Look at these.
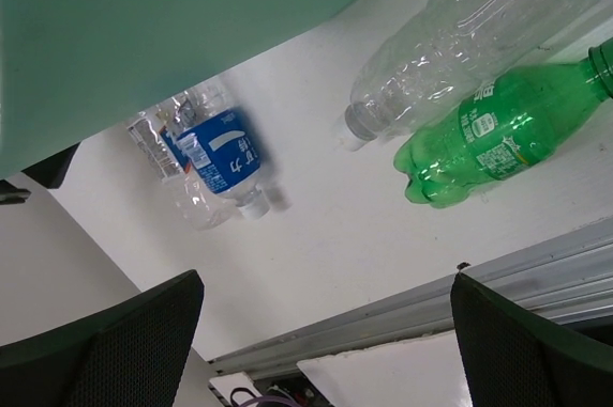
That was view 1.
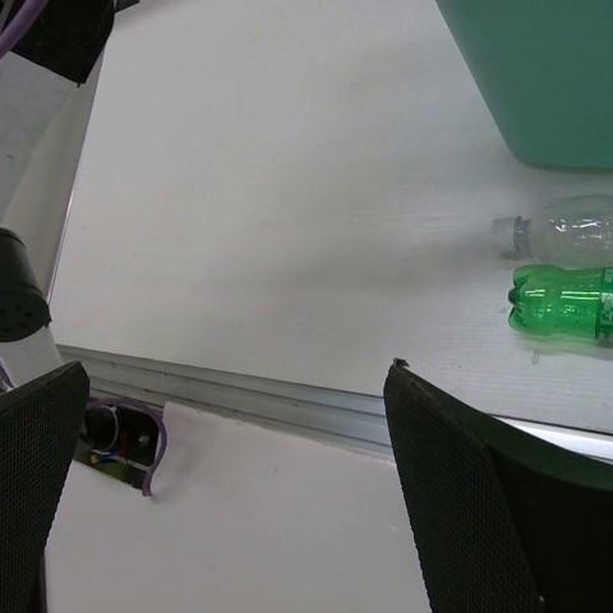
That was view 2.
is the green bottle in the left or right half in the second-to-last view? right
